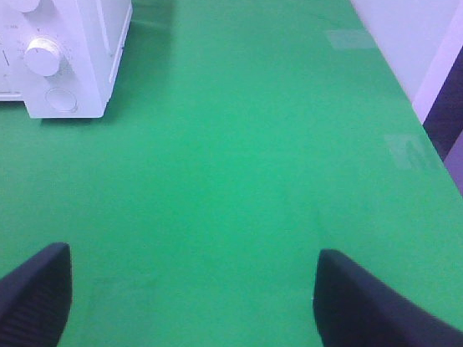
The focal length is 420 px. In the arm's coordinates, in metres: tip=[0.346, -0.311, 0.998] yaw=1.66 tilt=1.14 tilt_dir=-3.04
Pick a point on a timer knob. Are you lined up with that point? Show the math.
Timer knob: at (43, 58)
Where the gripper would land if lowered straight down: below the image
Offset right in the image ~ -0.156 m
Offset up in the image ~ 0.330 m
Image right, in the arm's axes = (cos(yaw), sin(yaw)) = (cos(1.66), sin(1.66)) = (-0.089, 0.996)
Image up, in the arm's axes = (-sin(yaw), cos(yaw)) = (-0.996, -0.089)
Move = offset right * image right + offset up * image up = -0.156 * (-0.089, 0.996) + 0.330 * (-0.996, -0.089) = (-0.315, -0.185) m
Goal = tip + move = (0.346, -0.311) + (-0.315, -0.185) = (0.031, -0.496) m
Distance to move = sqrt((-0.315)**2 + (-0.185)**2) = 0.365 m
Lined up (within 0.02 m)? 0.365 >= 0.02, so no
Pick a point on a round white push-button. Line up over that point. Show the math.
Round white push-button: at (60, 98)
Where the gripper would land if lowered straight down: below the image
Offset right in the image ~ -0.158 m
Offset up in the image ~ 0.346 m
Image right, in the arm's axes = (cos(yaw), sin(yaw)) = (cos(1.66), sin(1.66)) = (-0.089, 0.996)
Image up, in the arm's axes = (-sin(yaw), cos(yaw)) = (-0.996, -0.089)
Move = offset right * image right + offset up * image up = -0.158 * (-0.089, 0.996) + 0.346 * (-0.996, -0.089) = (-0.331, -0.188) m
Goal = tip + move = (0.346, -0.311) + (-0.331, -0.188) = (0.015, -0.499) m
Distance to move = sqrt((-0.331)**2 + (-0.188)**2) = 0.381 m
Lined up before moving (within 0.02 m)? 0.381 >= 0.02, so no
